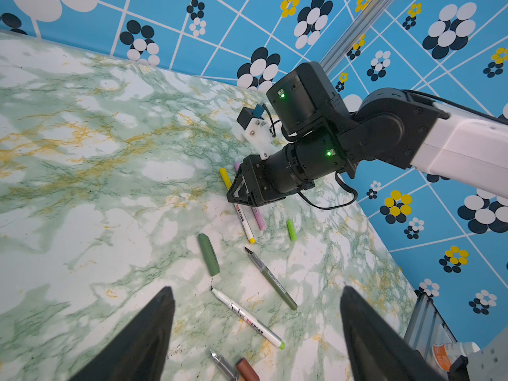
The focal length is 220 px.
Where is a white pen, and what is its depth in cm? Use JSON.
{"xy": [228, 302], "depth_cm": 29.3}
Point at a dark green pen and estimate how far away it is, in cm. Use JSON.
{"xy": [256, 260], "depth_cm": 35.5}
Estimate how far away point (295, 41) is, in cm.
64.8
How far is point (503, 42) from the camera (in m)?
0.501
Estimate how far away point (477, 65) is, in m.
0.534
